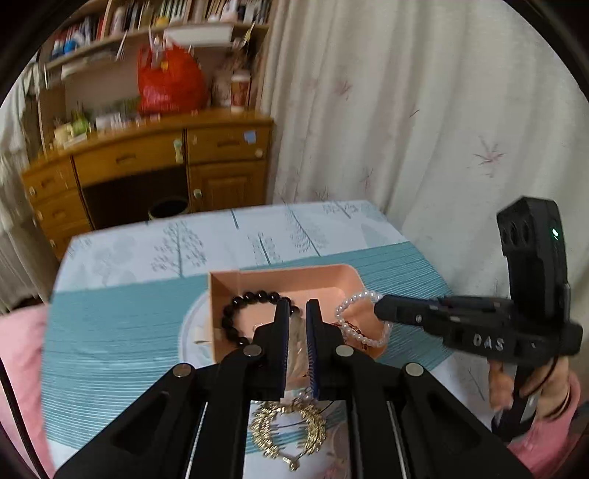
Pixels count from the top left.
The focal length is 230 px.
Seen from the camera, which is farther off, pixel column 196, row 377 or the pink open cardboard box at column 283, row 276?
The pink open cardboard box at column 283, row 276.
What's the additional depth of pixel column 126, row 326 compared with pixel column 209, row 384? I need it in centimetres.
14.4 cm.
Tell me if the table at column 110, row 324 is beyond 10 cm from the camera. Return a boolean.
True
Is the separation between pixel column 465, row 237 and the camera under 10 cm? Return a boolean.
False
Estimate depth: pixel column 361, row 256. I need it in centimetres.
36.7 cm.
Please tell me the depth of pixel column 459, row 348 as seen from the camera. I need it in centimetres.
9.4 cm.
